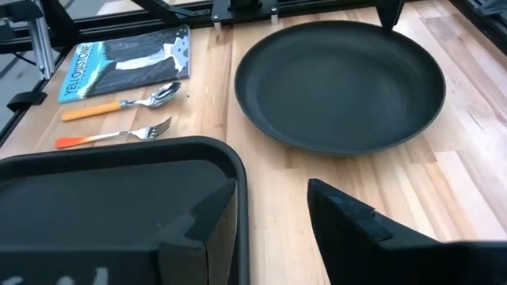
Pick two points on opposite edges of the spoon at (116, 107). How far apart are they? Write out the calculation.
Actual size ≈ 16.9 cm
Opposite edges: (69, 120), (176, 91)
Size in pixels = √((176 − 69)² + (120 − 91)²) = 111 px
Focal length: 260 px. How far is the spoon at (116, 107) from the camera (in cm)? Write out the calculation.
Depth = focal length × actual size ÷ size in pixels = 260 × 16.9 ÷ 111 = 39.6 cm
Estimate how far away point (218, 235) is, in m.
0.065
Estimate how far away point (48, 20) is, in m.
0.476
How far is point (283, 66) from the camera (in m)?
0.388
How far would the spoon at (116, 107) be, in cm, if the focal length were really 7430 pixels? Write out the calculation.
Depth = focal length × actual size ÷ size in pixels = 7430 × 16.9 ÷ 111 = 1131.2 cm
